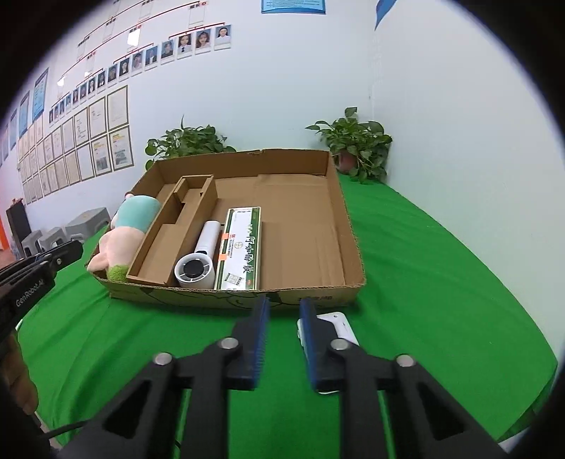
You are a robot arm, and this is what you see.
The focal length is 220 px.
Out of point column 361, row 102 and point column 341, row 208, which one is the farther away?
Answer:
Point column 361, row 102.
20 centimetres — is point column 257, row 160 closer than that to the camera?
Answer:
No.
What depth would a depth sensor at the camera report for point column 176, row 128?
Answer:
About 120.3 centimetres.
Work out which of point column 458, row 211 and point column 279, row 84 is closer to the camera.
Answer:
Point column 458, row 211.
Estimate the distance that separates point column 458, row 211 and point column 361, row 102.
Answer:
About 95.8 centimetres.
